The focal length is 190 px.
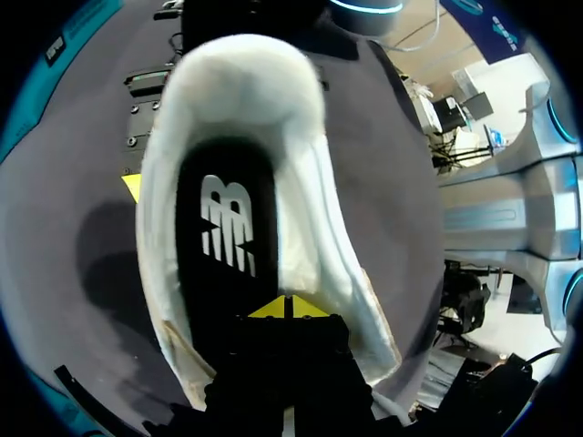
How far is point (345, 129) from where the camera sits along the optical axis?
19.4 centimetres

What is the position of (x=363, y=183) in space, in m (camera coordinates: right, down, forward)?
(0.081, -0.043, 0.196)

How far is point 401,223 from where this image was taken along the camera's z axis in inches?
8.56

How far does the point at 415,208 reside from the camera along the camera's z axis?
0.768 ft

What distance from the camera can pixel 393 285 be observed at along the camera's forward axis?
0.207m

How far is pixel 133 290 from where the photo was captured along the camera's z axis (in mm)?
109

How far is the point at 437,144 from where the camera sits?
1834mm

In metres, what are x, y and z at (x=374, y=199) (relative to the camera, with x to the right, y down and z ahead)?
(0.095, -0.026, 0.201)

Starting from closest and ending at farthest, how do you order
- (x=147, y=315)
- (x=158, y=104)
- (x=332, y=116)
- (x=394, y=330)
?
(x=158, y=104) → (x=147, y=315) → (x=332, y=116) → (x=394, y=330)

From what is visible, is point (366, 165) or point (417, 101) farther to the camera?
point (417, 101)

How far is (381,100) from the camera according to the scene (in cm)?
23.0

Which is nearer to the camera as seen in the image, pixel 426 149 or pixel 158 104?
pixel 158 104

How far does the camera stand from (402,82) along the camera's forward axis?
27.4cm

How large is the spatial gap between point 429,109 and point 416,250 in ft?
7.283

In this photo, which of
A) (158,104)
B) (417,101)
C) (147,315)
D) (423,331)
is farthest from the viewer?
(417,101)

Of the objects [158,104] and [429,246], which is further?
[429,246]

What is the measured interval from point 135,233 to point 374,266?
0.233 metres

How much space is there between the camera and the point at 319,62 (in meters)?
0.192

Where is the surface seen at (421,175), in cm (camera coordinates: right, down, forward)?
(21.0, -7.6, 24.9)

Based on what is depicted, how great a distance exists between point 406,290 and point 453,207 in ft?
1.462

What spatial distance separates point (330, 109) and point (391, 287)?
0.224 meters

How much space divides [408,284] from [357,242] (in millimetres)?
120

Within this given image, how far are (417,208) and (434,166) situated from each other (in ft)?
3.242
